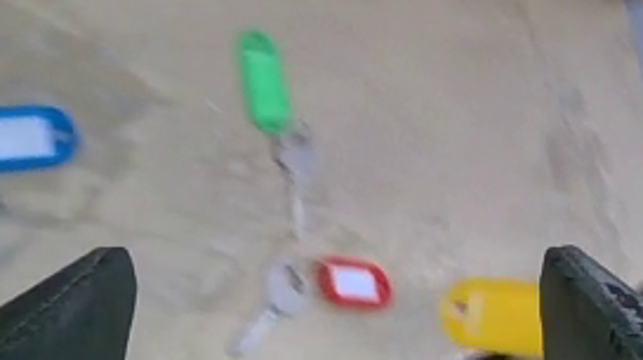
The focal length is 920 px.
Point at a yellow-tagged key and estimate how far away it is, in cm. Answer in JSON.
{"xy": [493, 316], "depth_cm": 26.6}
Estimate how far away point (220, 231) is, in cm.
37.8
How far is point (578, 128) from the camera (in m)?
0.639
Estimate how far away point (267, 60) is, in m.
0.421
